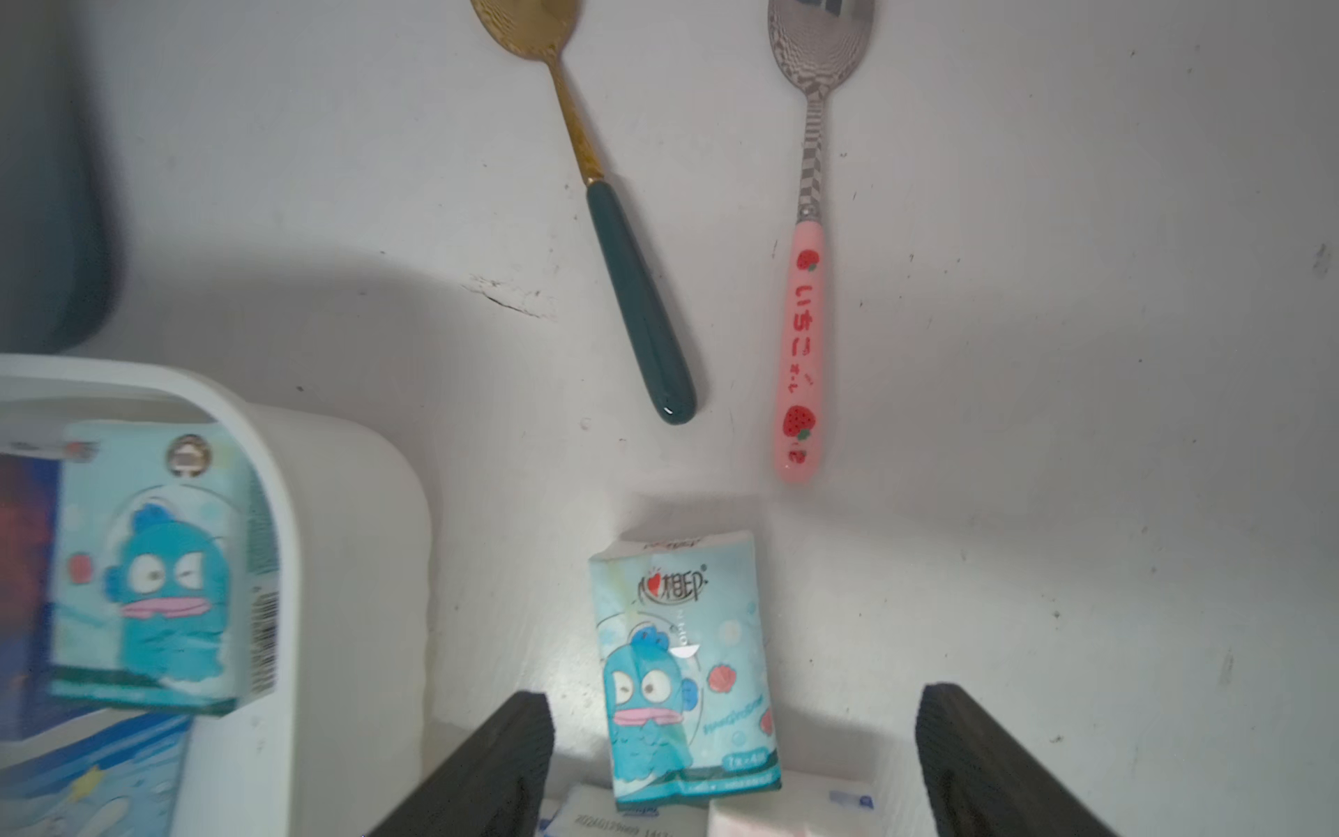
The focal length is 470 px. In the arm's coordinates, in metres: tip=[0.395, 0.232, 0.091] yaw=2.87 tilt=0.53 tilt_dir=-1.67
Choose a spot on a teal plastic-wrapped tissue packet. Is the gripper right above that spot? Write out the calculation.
Teal plastic-wrapped tissue packet: pixel (681, 673)
Going straight down, the gripper lands at: (722, 617)
Gap right in the image ≈ -0.012 m
Gap up in the image ≈ -0.016 m
Image right, in the arm's axes = (cos(yaw), sin(yaw)) = (cos(2.87), sin(2.87)) = (-0.963, 0.268)
Image up, in the arm's axes = (-sin(yaw), cos(yaw)) = (-0.268, -0.963)
Move = gap right * image right + gap up * image up = -0.012 * (-0.963, 0.268) + (-0.016) * (-0.268, -0.963) = (0.016, 0.012) m
Target = tip + move = (0.395, 0.232) + (0.016, 0.012) = (0.411, 0.244) m
Distance to move = sqrt(0.016^2 + 0.012^2) = 0.02000 m
Lined up (within 0.02 m)? 0.02000 >= 0.02, so no
